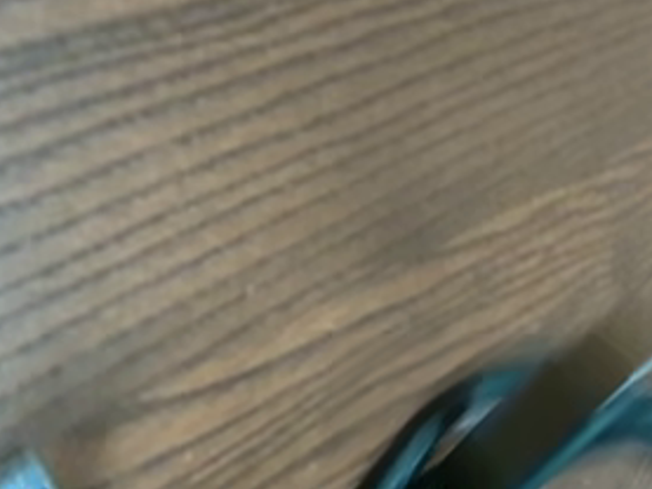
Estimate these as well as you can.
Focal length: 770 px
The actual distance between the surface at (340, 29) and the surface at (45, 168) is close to 11.8 cm.
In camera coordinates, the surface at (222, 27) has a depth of 21.1 cm.
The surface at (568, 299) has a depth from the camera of 36.2 cm.
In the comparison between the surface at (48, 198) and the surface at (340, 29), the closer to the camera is the surface at (48, 198).
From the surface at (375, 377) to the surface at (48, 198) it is 12.1 cm.
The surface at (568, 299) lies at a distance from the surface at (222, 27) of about 22.5 cm.
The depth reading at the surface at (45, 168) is 16.7 cm.
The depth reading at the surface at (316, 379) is 22.4 cm.
